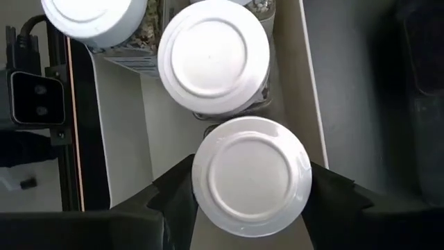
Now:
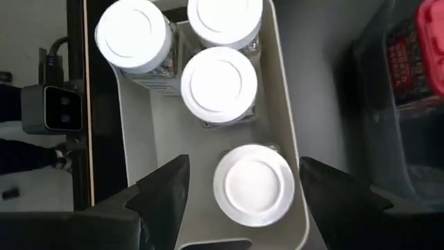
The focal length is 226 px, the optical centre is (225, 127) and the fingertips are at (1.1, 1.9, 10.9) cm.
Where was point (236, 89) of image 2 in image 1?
[239, 63]
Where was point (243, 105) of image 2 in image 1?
[249, 86]
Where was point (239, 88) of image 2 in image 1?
[243, 62]
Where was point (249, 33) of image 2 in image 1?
out of view
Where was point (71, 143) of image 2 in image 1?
[55, 138]
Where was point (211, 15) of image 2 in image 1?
out of view
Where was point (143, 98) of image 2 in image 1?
[131, 84]
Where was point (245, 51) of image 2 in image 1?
[253, 9]
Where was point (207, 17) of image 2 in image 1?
out of view
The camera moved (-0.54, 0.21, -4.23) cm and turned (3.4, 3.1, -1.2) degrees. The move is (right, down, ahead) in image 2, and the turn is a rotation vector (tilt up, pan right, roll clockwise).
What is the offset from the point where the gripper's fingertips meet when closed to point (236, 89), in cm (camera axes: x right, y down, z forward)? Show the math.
Same point in image 1: (239, 63)
Lens distortion: small, but the point shifts too little to triangulate reliably
Depth ~ 13.4 cm
Right of the camera = (x - centre x) * depth / focal length = (236 - 225) * 13.4 / 226 = 0.7 cm
Down from the camera = (y - centre y) * depth / focal length = (89 - 127) * 13.4 / 226 = -2.3 cm
From the fingertips = (right, down, depth) - fingertips = (0.7, -2.3, 13.4) - (1.1, 1.9, 10.9) = (-0.4, -4.2, 2.5) cm
Would the fingertips close on that exact spot? no
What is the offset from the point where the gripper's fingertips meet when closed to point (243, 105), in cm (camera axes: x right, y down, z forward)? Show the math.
Same point in image 1: (249, 86)
Lens distortion: small
Without the rotation = (249, 86) rotated by (-3.4, -3.1, 1.2) degrees = (237, 100)
Parallax in x = 237 - 243 = -6 px, too small to triangulate
Depth ~ 13.3 cm
Right of the camera = (x - centre x) * depth / focal length = (243 - 225) * 13.3 / 226 = 1.1 cm
Down from the camera = (y - centre y) * depth / focal length = (105 - 127) * 13.3 / 226 = -1.3 cm
From the fingertips = (right, down, depth) - fingertips = (1.1, -1.3, 13.3) - (1.1, 1.9, 10.9) = (0.0, -3.2, 2.4) cm
Would the fingertips close on that exact spot? no
